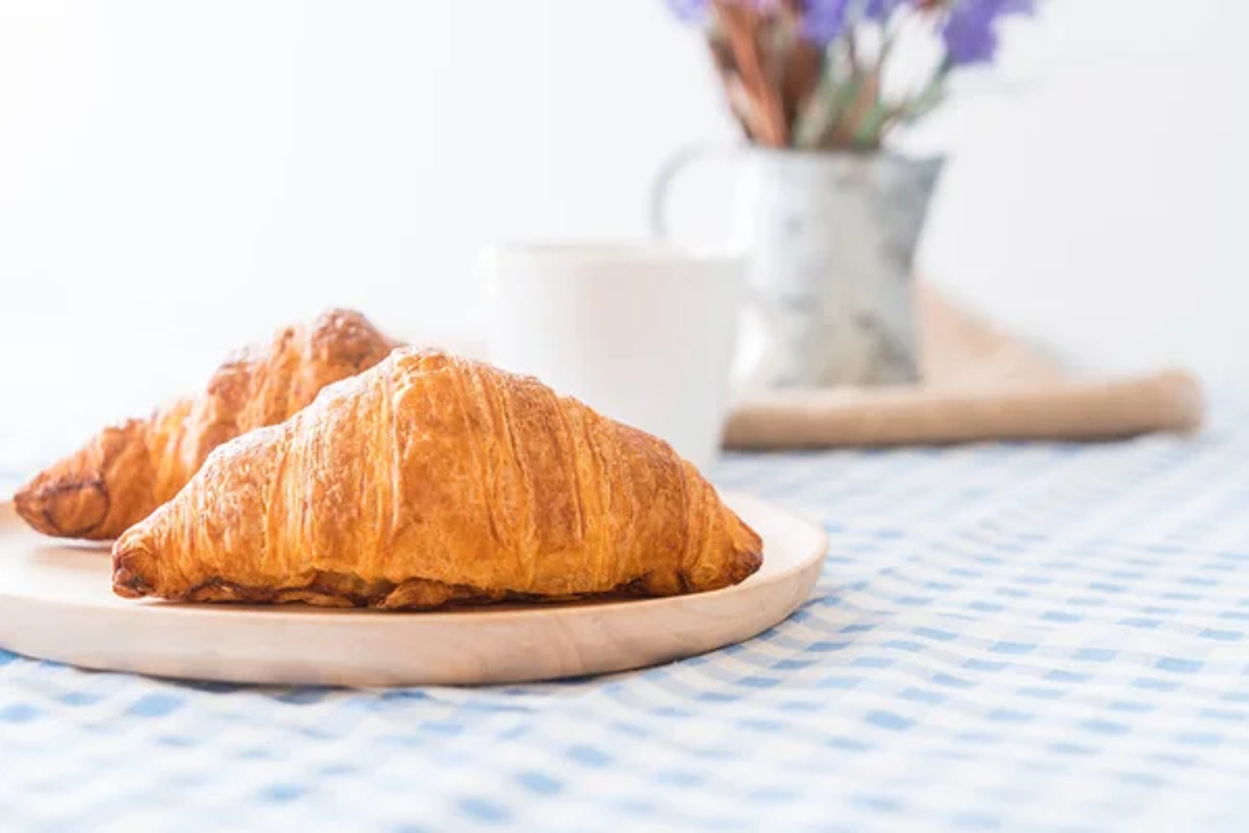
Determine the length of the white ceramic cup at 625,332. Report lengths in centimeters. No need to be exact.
Around 9 cm.
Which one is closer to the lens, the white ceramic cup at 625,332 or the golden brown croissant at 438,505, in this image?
The golden brown croissant.
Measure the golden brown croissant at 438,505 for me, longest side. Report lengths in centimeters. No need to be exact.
Around 14 cm.
